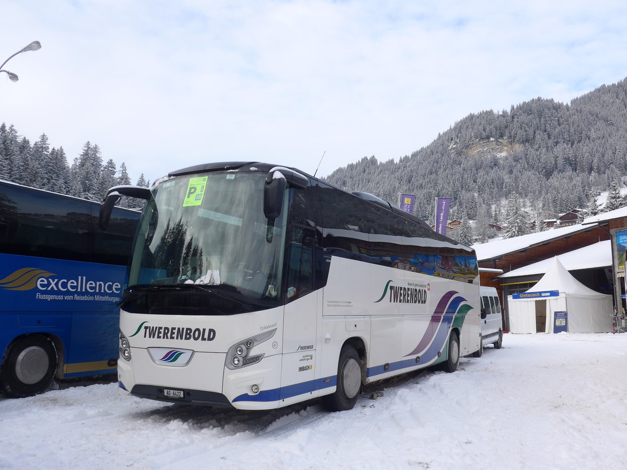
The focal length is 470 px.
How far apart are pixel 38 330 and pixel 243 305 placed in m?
4.49

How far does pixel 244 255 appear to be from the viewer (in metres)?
5.74

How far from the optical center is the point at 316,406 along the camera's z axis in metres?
7.62

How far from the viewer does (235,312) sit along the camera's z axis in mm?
5574

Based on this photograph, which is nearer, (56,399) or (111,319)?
(56,399)

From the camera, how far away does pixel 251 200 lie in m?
6.04

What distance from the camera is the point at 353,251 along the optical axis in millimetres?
7809

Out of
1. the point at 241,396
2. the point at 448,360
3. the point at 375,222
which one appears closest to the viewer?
the point at 241,396

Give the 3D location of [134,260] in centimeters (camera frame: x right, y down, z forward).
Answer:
(-249, 35, 656)

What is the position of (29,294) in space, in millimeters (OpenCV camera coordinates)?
(-4709, 983, 7832)

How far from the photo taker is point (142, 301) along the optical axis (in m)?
6.18

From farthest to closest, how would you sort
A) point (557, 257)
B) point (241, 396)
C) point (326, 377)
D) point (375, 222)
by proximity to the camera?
point (557, 257)
point (375, 222)
point (326, 377)
point (241, 396)

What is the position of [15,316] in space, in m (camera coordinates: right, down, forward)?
(-4.79, 1.31, 7.61)

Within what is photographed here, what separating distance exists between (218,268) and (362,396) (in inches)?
175

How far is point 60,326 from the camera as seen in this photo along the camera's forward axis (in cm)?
825

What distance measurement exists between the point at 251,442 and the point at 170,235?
2761 mm

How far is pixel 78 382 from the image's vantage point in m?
9.44

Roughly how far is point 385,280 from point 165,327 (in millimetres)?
4340

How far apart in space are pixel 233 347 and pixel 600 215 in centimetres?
3695

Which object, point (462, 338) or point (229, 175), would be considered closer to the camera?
point (229, 175)

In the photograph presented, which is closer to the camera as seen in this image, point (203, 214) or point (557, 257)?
point (203, 214)

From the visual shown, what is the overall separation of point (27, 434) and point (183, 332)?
211cm

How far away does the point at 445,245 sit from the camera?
1259 centimetres
